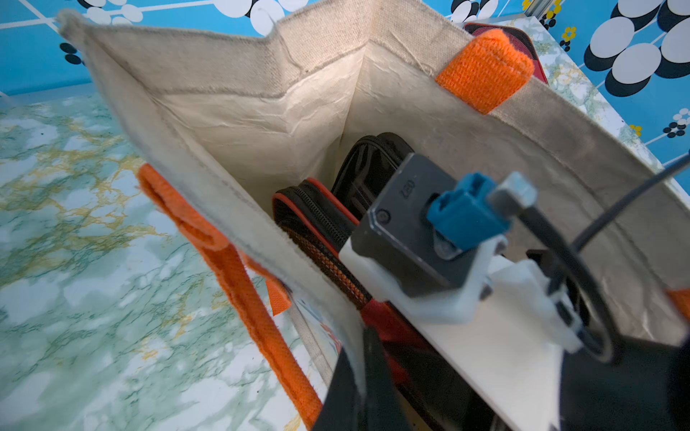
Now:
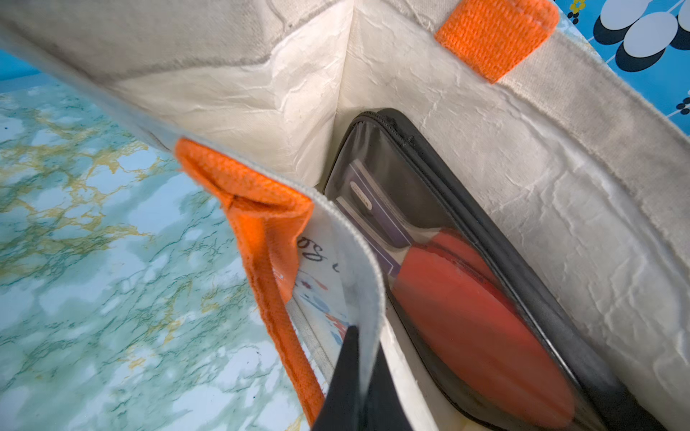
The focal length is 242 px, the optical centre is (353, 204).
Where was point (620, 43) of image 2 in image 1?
[609, 70]
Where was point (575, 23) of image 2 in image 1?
[566, 50]
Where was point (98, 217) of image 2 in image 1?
[120, 217]
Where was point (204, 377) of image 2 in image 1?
[211, 370]
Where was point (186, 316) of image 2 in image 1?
[197, 312]
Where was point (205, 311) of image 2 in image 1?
[215, 308]
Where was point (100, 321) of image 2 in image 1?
[118, 313]
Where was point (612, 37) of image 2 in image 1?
[602, 64]
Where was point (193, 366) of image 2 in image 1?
[201, 360]
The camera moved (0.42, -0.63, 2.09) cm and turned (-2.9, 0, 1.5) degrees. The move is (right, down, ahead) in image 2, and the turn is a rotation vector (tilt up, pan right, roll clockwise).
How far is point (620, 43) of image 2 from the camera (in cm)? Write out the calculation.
Match in image 1: (609, 70)
Lens distortion: small, but non-square pixels can throw off triangulation
Estimated depth ~ 56.2 cm
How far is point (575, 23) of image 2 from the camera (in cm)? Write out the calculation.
Match in image 1: (566, 50)
Lens distortion: small, but non-square pixels can throw off triangulation
Estimated depth ~ 62.5 cm
